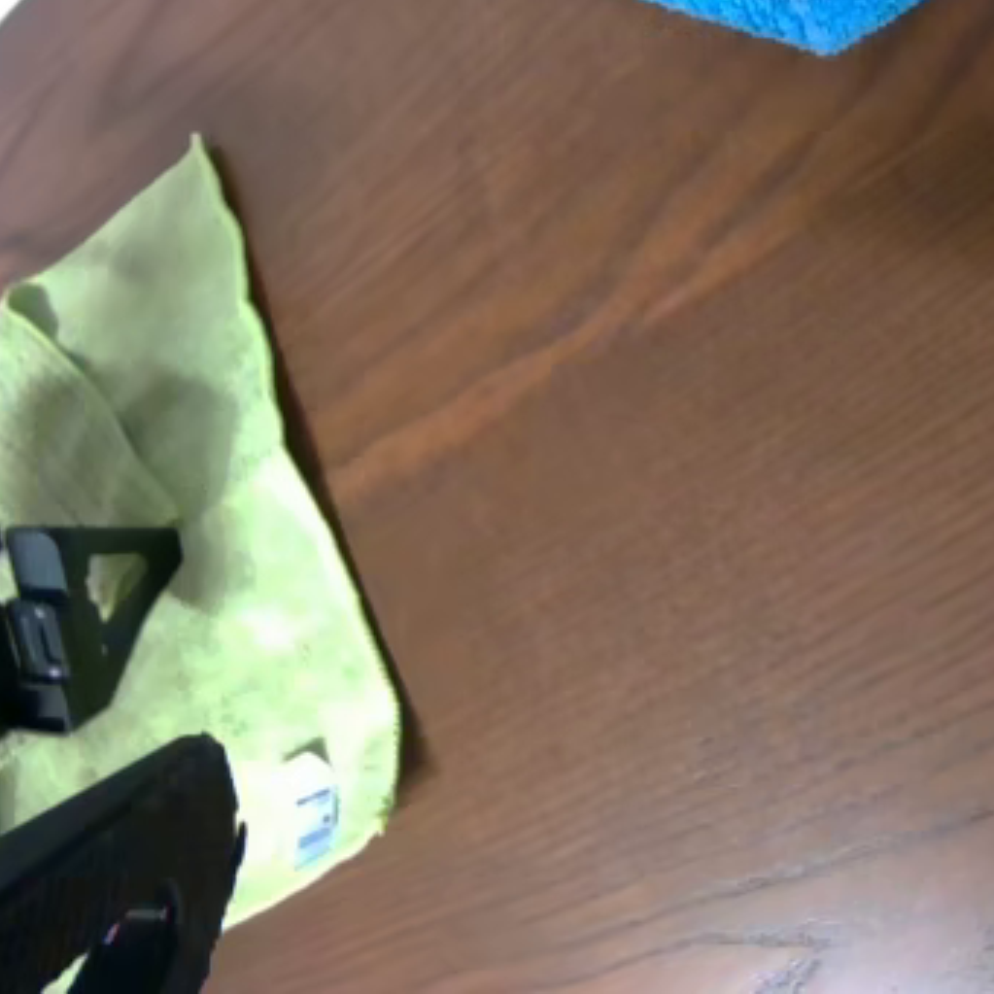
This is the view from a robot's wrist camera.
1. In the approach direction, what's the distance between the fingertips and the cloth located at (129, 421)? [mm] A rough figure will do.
292
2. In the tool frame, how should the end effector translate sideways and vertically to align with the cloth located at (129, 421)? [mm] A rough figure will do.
213 to the left, 75 down
